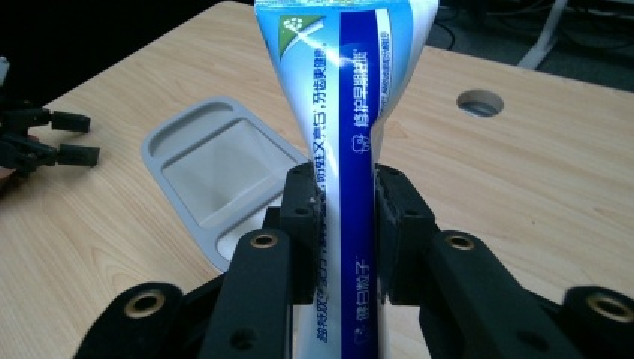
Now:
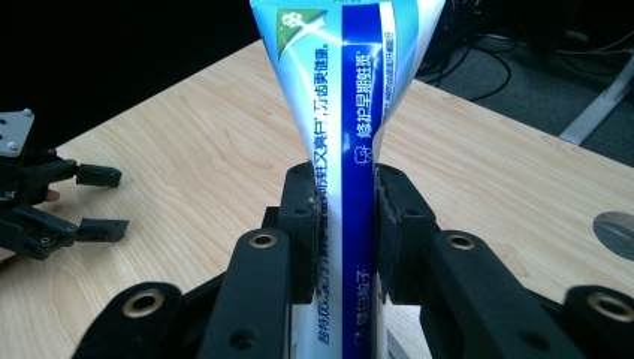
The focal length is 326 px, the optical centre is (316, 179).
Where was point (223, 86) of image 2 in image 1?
[172, 50]
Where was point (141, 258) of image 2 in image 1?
[116, 177]
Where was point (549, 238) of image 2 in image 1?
[425, 113]
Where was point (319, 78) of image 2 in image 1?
moved
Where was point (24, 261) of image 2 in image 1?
[14, 187]
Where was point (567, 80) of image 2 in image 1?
[504, 38]
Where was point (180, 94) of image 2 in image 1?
[135, 61]
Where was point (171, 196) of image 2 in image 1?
[133, 132]
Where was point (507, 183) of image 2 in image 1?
hidden
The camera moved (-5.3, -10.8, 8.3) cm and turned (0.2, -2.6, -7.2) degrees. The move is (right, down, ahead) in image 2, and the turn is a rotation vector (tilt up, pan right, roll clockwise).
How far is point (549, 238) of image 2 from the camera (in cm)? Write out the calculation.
In image 1: (425, 113)
Lens distortion: small
Without the rotation = (425, 113) rotated by (-0.2, 2.6, 7.2) degrees = (449, 128)
Parallax in y = 128 - 238 = -110 px
Pixels from centre = 128 - 179 = -51 px
Depth = (focal length · move down - pixels from centre · move ahead) / parallax = (326 · (-10.8) - (-51) · 8.3) / (-110) = (-3520.8 - (-423.3)) / (-110) = -3097.5 / (-110) = 28.2 cm
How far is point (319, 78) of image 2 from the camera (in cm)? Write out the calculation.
In image 1: it moved, so can't triangulate
Estimated depth ≈ 8.7 cm
